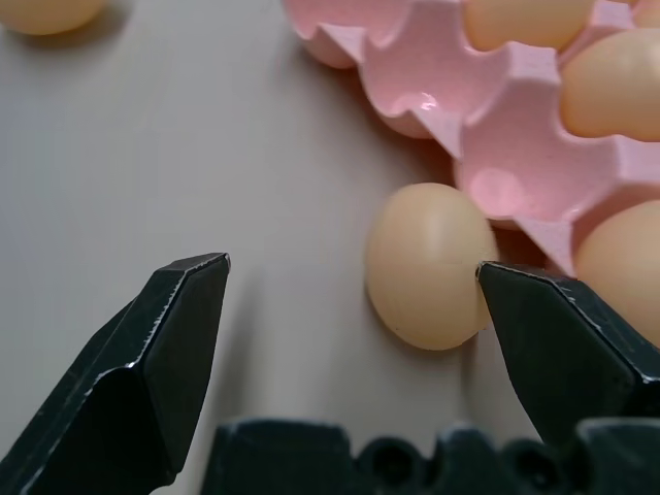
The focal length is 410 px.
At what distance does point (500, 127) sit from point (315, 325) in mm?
91

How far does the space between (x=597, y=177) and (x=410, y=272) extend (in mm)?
70

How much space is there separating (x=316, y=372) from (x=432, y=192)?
62 mm

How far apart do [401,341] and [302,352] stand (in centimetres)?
3.1

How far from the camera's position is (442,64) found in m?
0.148

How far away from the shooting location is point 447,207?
0.368ft

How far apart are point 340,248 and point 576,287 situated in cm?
7.6

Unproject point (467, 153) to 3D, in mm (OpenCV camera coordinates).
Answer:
(48, -32, 138)

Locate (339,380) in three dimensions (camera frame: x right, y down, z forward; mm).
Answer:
(4, 39, 120)

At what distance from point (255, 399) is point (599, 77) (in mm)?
144

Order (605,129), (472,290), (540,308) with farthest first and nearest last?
(605,129) > (472,290) > (540,308)

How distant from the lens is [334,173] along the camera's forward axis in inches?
5.88

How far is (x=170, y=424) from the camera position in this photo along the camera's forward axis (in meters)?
0.064

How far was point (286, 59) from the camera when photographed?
0.555 feet

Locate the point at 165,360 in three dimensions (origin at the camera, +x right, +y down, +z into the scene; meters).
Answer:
(-0.025, 0.018, 0.063)

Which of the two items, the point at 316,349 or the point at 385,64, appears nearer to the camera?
the point at 316,349

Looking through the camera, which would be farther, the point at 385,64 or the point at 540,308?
the point at 385,64

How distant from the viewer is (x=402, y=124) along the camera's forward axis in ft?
0.452

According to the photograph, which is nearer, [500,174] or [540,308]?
[540,308]

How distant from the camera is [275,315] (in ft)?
0.411

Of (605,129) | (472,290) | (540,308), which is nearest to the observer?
(540,308)

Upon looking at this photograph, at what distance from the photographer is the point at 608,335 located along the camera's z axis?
0.062 m

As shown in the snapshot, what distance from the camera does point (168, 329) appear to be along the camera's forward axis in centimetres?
6.4
